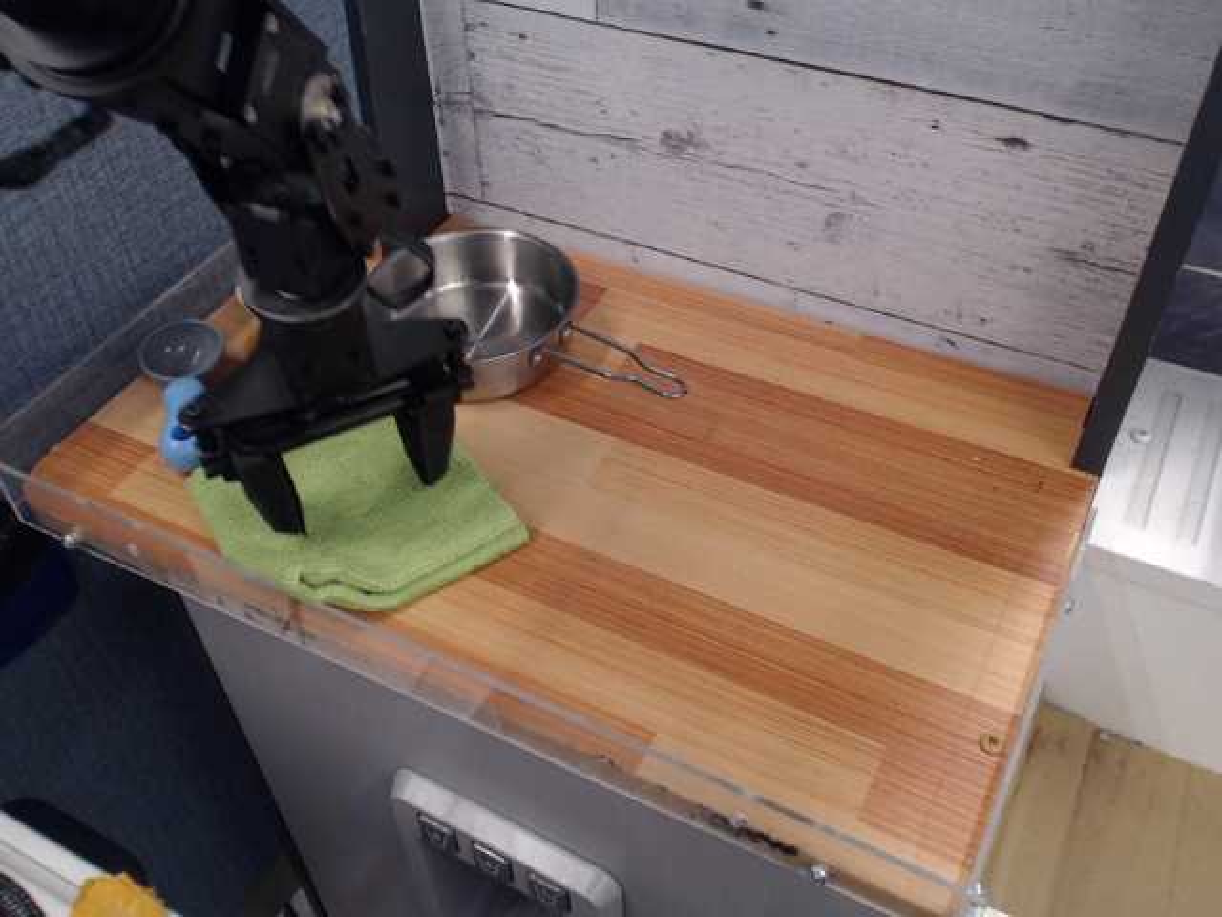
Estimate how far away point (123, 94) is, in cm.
27.3
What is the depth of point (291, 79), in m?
0.296
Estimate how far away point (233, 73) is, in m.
0.280
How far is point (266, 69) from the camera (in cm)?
28.5
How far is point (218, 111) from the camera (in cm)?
27.4
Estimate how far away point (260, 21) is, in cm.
28.0
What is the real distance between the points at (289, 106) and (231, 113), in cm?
2.5
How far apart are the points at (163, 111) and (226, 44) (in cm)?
2.2
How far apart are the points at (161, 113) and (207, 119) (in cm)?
1.5
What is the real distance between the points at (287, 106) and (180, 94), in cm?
3.5
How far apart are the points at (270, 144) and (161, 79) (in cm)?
4.0
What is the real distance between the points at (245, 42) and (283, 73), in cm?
1.4
